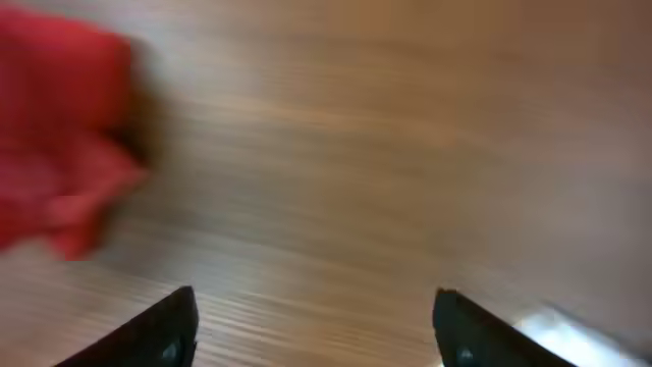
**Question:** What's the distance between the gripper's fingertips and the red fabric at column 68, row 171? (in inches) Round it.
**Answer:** about 9 inches

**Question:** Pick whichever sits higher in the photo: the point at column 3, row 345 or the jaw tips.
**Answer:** the jaw tips

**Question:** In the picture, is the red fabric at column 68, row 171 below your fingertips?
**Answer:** no

